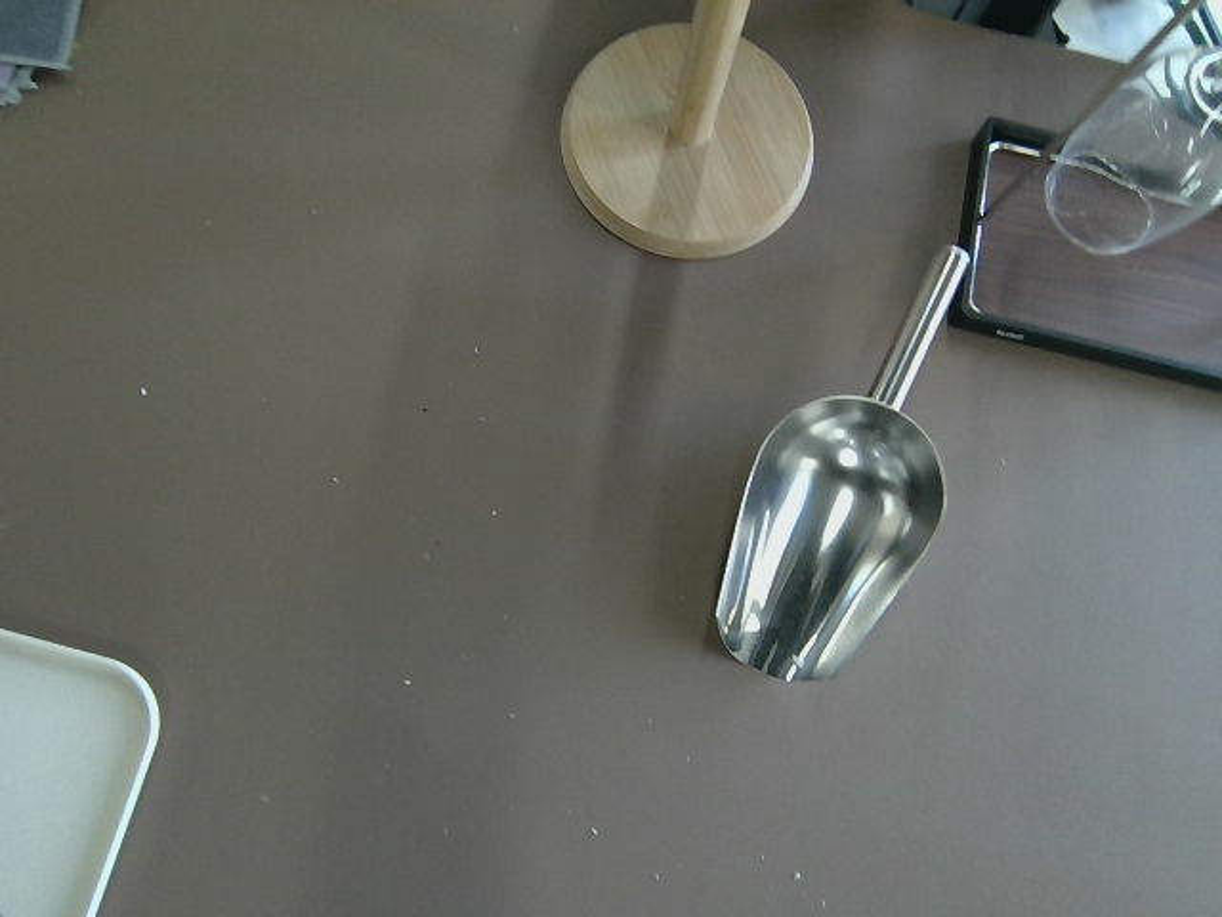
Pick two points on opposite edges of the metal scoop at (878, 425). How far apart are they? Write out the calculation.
Physical span ~ 24.1 cm
Endpoints: (758, 668), (965, 252)
Apparent span = sqrt((965 - 758)**2 + (668 - 252)**2) = 465 px
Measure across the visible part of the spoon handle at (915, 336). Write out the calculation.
Physical span ~ 9.0 cm
Endpoints: (884, 402), (958, 247)
Apparent span = sqrt((958 - 884)**2 + (402 - 247)**2) = 172 px
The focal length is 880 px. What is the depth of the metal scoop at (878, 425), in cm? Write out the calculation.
Depth = focal length * physical span / apparent span = 880 * 24.1 / 465 = 45.6 cm
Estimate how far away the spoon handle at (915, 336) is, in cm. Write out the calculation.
Depth = focal length * physical span / apparent span = 880 * 9.0 / 172 = 46.0 cm
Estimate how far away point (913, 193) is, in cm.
53.7
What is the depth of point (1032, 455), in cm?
50.1
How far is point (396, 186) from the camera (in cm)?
51.4
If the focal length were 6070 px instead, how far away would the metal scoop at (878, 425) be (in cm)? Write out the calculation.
Depth = focal length * physical span / apparent span = 6070 * 24.1 / 465 = 314.6 cm
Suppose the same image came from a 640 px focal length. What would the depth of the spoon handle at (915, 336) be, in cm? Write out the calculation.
Depth = focal length * physical span / apparent span = 640 * 9.0 / 172 = 33.5 cm
